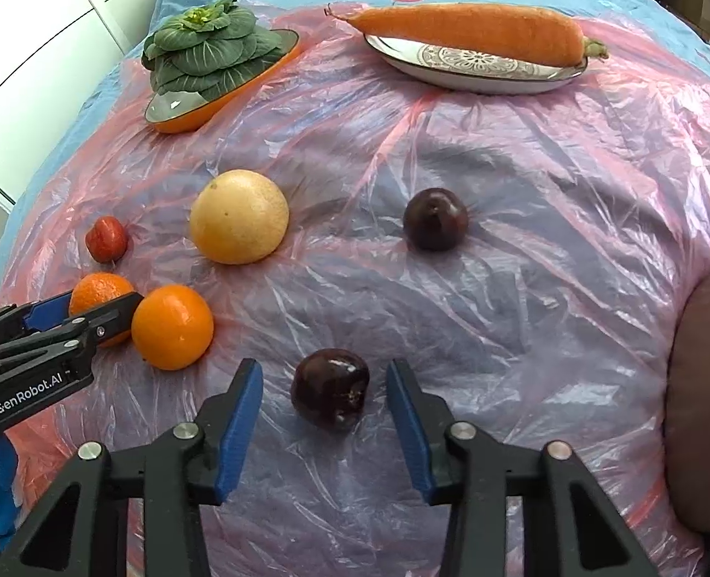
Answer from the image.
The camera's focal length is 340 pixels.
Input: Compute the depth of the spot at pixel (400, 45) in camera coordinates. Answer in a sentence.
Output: From the lens, the spot at pixel (400, 45) is about 0.233 m away.
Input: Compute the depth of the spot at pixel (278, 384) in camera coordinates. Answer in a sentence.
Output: From the lens, the spot at pixel (278, 384) is about 0.129 m away.
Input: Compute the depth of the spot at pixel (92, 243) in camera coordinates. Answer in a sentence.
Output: From the lens, the spot at pixel (92, 243) is about 0.177 m away.
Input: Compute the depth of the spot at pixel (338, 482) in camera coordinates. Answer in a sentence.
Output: From the lens, the spot at pixel (338, 482) is about 0.108 m away.
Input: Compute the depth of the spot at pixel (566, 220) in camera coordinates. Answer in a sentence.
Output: From the lens, the spot at pixel (566, 220) is about 0.124 m away.
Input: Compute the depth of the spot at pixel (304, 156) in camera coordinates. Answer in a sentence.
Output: From the lens, the spot at pixel (304, 156) is about 0.181 m away.
